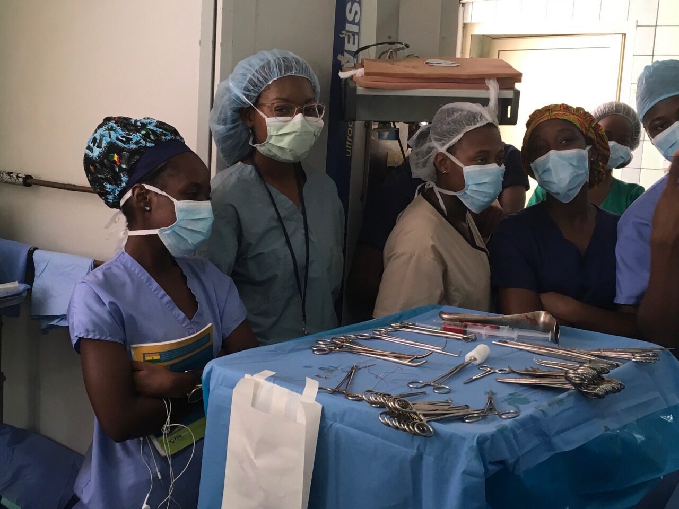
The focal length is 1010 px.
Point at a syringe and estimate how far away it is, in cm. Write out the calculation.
Position in the image: (494, 331)
Edge pixels: (444, 326), (550, 336)
Apparent span = sqrt((550 - 444)**2 + (336 - 326)**2) = 106 px
Physical span ~ 18.7 cm
Distance = focal length * physical span / apparent span = 1010 * 18.7 / 106 = 178.2 cm
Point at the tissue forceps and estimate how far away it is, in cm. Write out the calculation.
Position in the image: (365, 351)
Edge pixels: (311, 345), (425, 360)
Apparent span = sqrt((425 - 311)**2 + (360 - 345)**2) = 115 px
Physical span ~ 18.8 cm
Distance = focal length * physical span / apparent span = 1010 * 18.8 / 115 = 165.1 cm
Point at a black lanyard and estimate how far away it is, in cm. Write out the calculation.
Position in the image: (287, 237)
Edge pixels: (295, 164), (306, 333)
Apparent span = sqrt((306 - 295)**2 + (333 - 164)**2) = 169 px
Physical span ~ 38.1 cm
Distance = focal length * physical span / apparent span = 1010 * 38.1 / 169 = 227.7 cm
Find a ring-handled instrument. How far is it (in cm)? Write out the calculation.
Position in the image: (555, 351)
Edge pixels: (494, 341), (620, 363)
Apparent span = sqrt((620 - 494)**2 + (363 - 341)**2) = 128 px
Physical span ~ 21.2 cm
Distance = focal length * physical span / apparent span = 1010 * 21.2 / 128 = 167.3 cm
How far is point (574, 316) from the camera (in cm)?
208.5
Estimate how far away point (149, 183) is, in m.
1.96
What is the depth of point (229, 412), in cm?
156.0
